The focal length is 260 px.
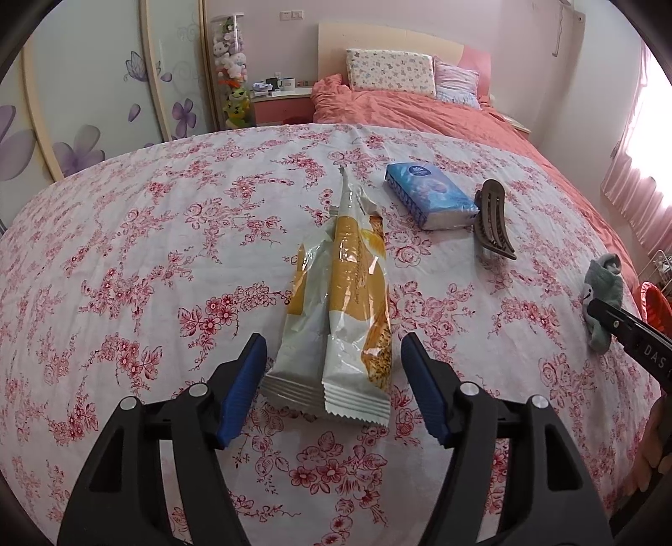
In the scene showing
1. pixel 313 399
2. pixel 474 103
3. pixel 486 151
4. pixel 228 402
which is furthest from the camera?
pixel 474 103

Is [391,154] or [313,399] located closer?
[313,399]

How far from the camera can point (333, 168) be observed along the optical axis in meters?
0.235

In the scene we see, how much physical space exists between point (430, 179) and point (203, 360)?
0.674 feet

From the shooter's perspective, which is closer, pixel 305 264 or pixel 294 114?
pixel 305 264

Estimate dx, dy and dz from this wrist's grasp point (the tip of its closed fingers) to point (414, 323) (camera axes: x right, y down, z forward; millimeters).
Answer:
(44, -8, 5)

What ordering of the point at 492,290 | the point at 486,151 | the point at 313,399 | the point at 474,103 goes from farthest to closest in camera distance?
the point at 474,103 → the point at 486,151 → the point at 492,290 → the point at 313,399

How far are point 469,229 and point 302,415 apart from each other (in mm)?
181

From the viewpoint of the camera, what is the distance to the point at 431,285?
0.152 metres

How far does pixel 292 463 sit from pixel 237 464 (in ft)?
0.081

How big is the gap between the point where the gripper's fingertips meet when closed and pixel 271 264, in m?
0.062

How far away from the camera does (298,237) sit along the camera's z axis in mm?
172

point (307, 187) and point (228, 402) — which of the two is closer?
point (228, 402)

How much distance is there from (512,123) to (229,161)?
2.535 metres

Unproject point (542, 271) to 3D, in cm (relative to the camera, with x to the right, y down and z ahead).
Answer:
(17.4, -0.2, 16.5)

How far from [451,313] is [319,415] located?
0.094 meters

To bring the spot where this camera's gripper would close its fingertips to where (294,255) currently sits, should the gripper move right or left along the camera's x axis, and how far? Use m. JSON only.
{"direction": "left", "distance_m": 0.025}

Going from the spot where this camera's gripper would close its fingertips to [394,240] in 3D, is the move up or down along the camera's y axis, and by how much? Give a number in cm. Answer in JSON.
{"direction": "up", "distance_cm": 5.8}

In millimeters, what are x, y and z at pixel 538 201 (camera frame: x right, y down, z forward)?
(250, -89, 236)

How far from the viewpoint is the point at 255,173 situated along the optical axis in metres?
0.227

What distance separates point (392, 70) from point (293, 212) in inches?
75.25

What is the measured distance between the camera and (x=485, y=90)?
5.109 feet

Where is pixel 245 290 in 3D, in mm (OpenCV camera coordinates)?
(-51, 9, 144)

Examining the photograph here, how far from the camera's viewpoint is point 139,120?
848 mm

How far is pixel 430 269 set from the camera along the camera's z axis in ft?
0.524

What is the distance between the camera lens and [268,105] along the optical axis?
1490 mm

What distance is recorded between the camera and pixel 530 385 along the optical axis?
10.9 centimetres
